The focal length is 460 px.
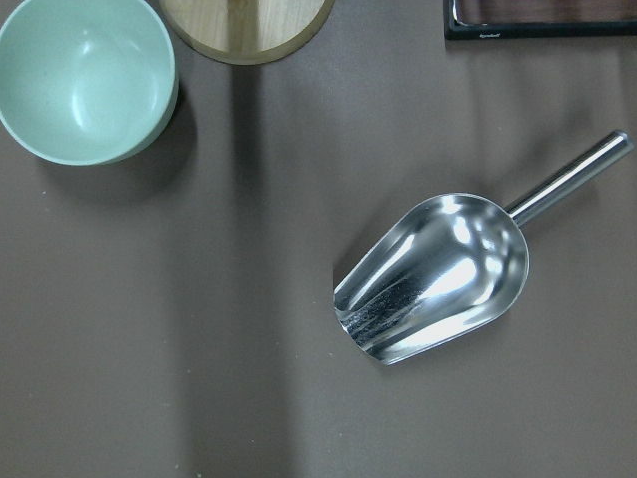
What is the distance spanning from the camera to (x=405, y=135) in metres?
0.371

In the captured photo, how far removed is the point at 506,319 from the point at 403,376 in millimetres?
92

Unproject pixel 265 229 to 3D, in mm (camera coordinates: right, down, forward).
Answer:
(-43, -8, 373)

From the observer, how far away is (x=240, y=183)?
1.231ft

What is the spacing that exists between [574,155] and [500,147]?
0.191ft

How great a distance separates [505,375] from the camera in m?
0.360

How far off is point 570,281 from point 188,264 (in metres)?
0.303

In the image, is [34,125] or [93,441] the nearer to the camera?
[34,125]

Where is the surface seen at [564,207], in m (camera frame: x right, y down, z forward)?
(0.194, -0.025, 0.363)

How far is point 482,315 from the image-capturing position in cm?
33.4

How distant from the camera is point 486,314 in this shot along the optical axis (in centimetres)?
33.2

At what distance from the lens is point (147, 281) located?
1.233ft

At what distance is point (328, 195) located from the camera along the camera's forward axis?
372mm

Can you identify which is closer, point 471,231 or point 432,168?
point 471,231

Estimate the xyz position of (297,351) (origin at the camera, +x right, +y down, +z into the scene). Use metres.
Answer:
(-0.017, 0.090, 0.368)

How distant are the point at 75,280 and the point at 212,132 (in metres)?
0.165

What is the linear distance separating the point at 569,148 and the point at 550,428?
220mm

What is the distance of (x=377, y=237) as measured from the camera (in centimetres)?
36.9

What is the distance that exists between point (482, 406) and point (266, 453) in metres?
0.174

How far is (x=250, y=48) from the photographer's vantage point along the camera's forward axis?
369 millimetres
